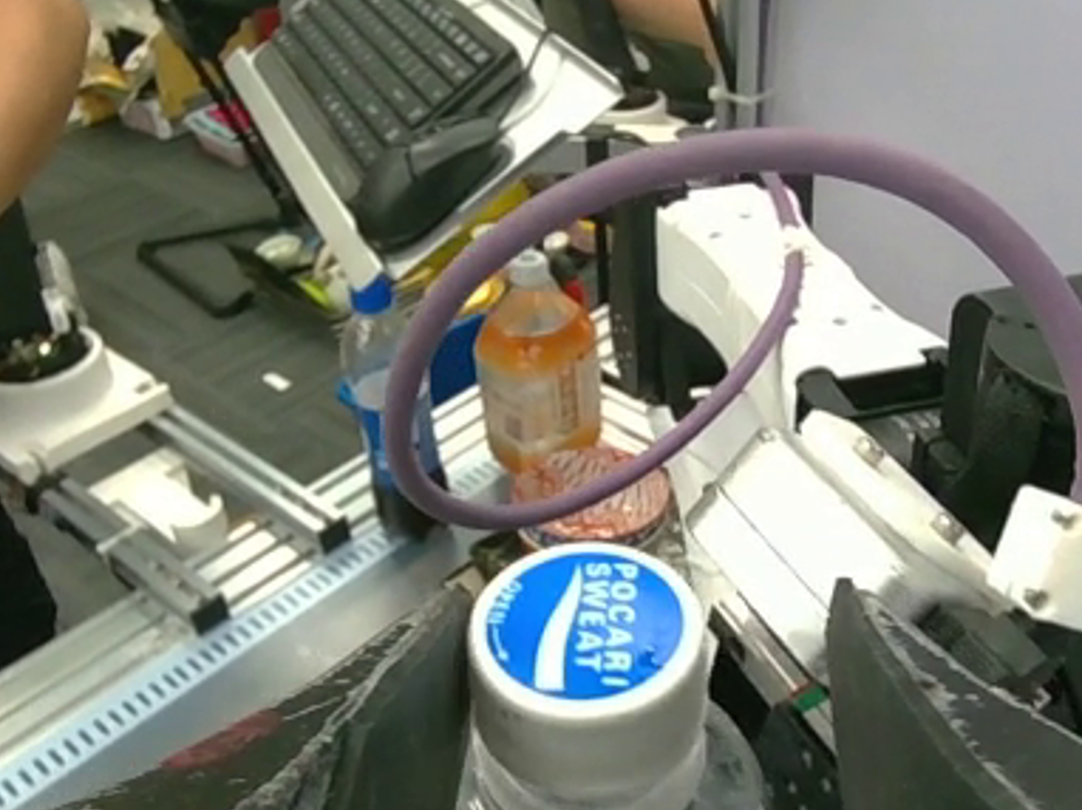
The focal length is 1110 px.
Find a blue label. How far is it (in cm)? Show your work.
Location: (582, 627)
Opposite edges: (488, 624), (684, 624)
Size in the image = 684 − 488 = 196 px
Real size ≈ 2.4 cm
Depth = focal length × real size ÷ size in the image = 1110 × 2.4 ÷ 196 = 13.6 cm
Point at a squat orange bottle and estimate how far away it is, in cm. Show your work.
Location: (539, 338)
Opposite edges: (480, 366), (595, 353)
Size in the image = √((595 − 480)² + (366 − 353)²) = 116 px
Real size ≈ 9.7 cm
Depth = focal length × real size ÷ size in the image = 1110 × 9.7 ÷ 116 = 92.8 cm
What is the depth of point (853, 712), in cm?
9.9
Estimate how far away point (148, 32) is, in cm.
336.1
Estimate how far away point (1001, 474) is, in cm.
26.1
